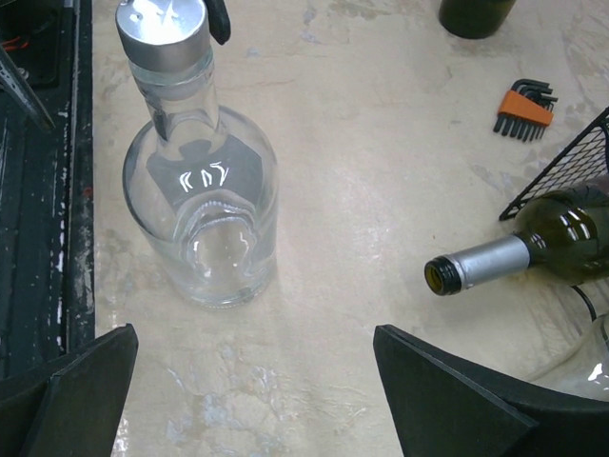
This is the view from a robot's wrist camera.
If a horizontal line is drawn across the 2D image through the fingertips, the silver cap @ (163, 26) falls above it.
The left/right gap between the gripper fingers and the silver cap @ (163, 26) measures 31 millimetres left.
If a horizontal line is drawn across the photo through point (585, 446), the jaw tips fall above it.
